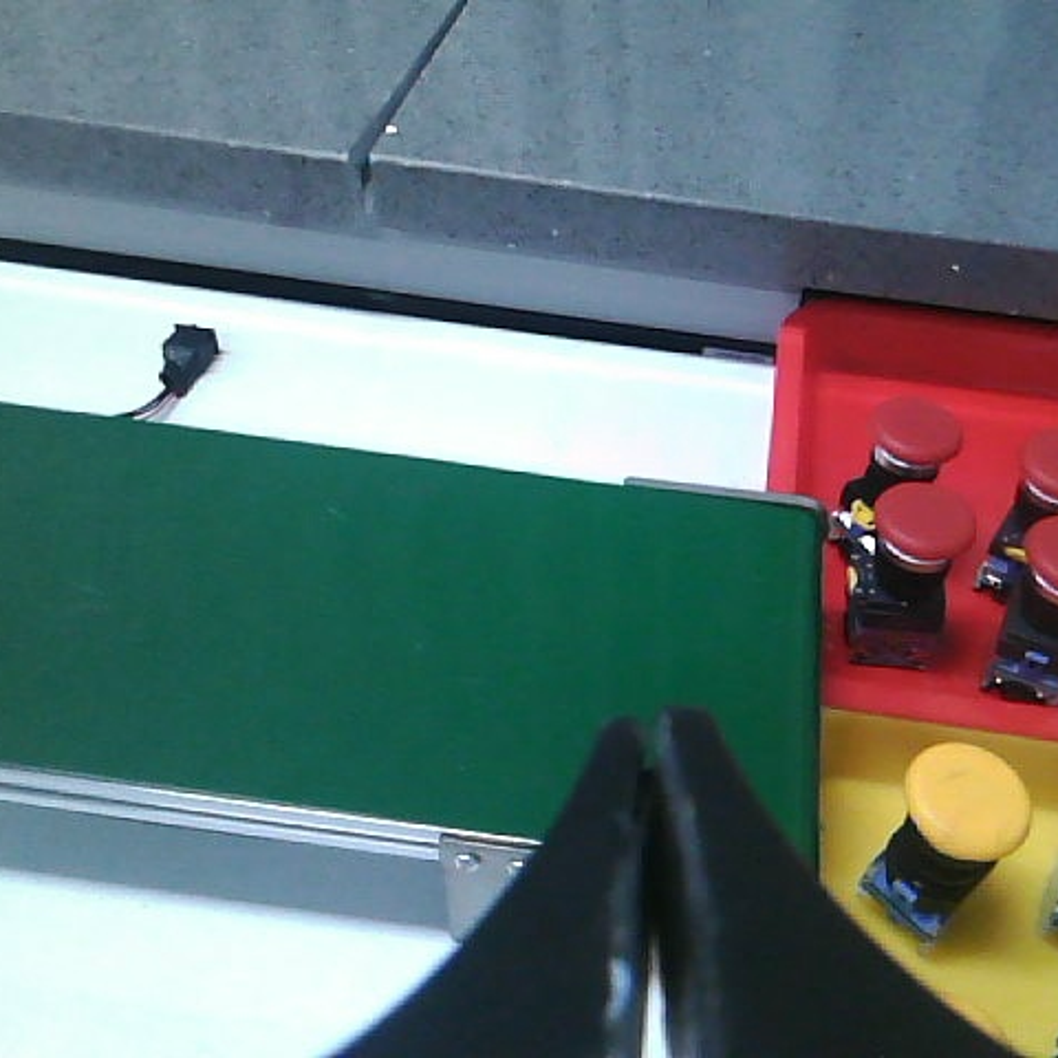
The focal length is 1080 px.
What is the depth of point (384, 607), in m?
0.368
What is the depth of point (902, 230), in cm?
51.1
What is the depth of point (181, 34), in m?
0.597
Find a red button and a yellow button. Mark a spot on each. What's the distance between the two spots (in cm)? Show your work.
Red button: pixel (922, 519), depth ≈ 40.2 cm
Yellow button: pixel (970, 805), depth ≈ 32.5 cm
Difference in the image plane ≈ 8.4 cm
Depth difference = 40.2 - 32.5 = 7.7 cm
Total distance = sqrt(difference in the image plane^2 + depth difference^2) = sqrt(8.4^2 + 7.7^2) = 11.4 cm
